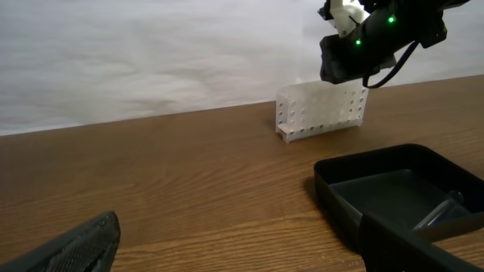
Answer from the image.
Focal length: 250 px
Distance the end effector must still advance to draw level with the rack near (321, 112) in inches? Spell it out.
fifteen inches
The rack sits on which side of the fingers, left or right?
right
